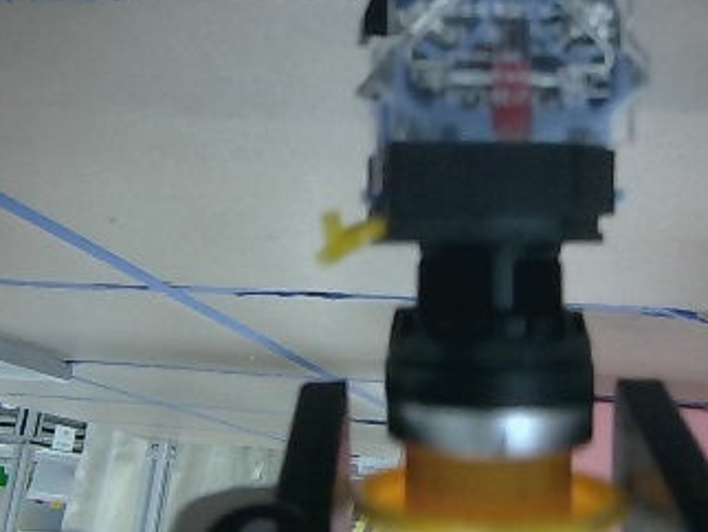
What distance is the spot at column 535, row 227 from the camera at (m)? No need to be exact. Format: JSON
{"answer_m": 0.13}
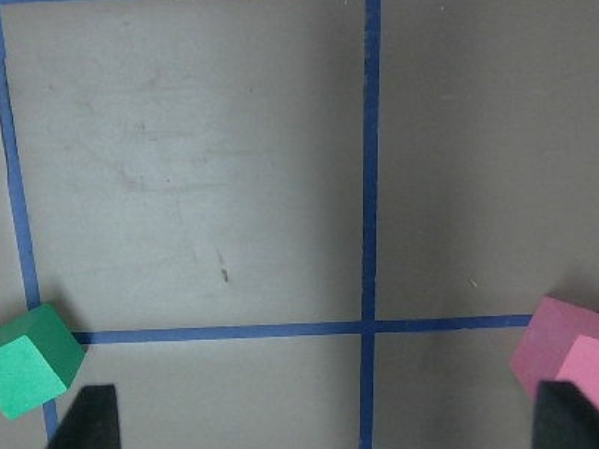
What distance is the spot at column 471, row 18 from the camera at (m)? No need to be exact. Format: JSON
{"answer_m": 0.44}
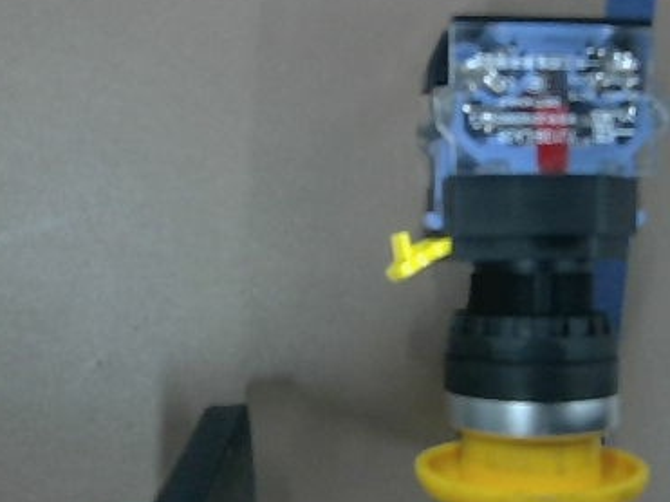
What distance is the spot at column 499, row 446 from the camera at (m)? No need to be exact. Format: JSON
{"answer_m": 0.14}
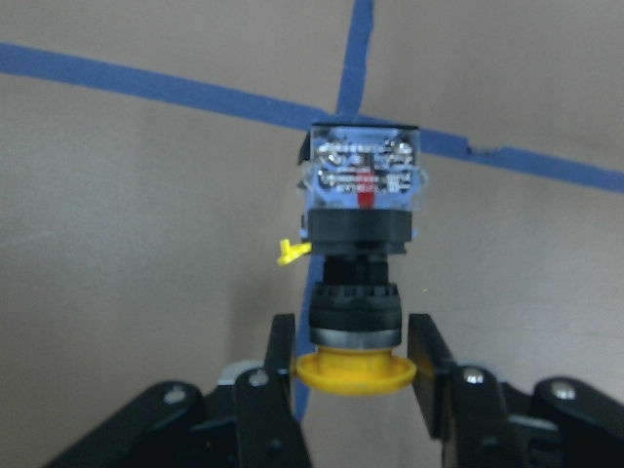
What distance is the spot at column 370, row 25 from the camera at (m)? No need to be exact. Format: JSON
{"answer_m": 0.19}
